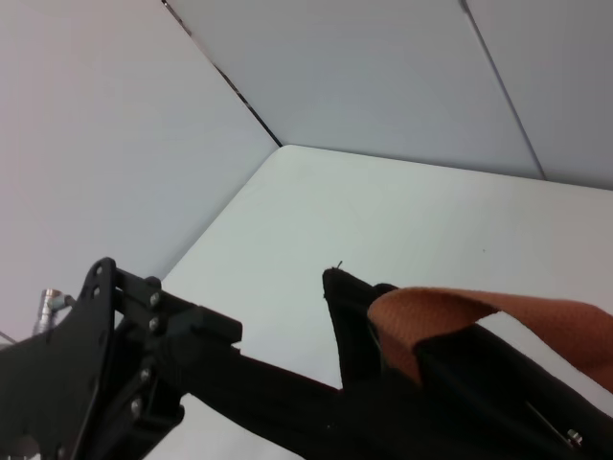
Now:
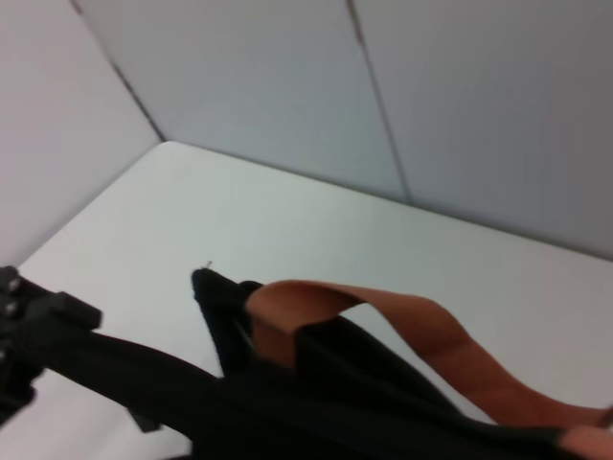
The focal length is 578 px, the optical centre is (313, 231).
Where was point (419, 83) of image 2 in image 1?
[538, 44]
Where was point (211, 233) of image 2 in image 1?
[332, 232]
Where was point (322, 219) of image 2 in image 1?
[445, 207]
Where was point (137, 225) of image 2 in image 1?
[262, 231]
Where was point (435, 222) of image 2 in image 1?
[575, 197]
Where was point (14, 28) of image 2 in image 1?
[134, 58]
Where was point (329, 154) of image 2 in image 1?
[446, 137]
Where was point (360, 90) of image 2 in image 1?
[472, 63]
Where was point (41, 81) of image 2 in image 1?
[164, 105]
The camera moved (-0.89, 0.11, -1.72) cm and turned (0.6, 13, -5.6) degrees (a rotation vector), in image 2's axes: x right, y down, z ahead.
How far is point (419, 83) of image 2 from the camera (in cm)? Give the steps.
Match in image 1: (538, 44)
Lens distortion: small
Corrected for the turn = (538, 44) rotated by (-0.6, -13, 5.6) degrees = (412, 77)
Disparity in x = 412 − 419 = -7 px, too small to triangulate
Depth by eye ≈ 40.7 cm
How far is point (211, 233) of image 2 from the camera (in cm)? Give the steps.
Match in image 1: (332, 232)
Lens distortion: small
Corrected for the turn = (332, 232) rotated by (-0.6, -13, 5.6) degrees = (199, 234)
Disparity in x = 199 − 211 = -12 px
Pixels from centre = 199 − 313 = -114 px
Depth = (focal length × move right − pixels from centre × move ahead) ÷ disparity = (578 × (-0.89) − (-114) × (-1.72)) ÷ (-12) = (-514.42 − 196.08) ÷ (-12) = -710.5 ÷ (-12) = 59.2 cm
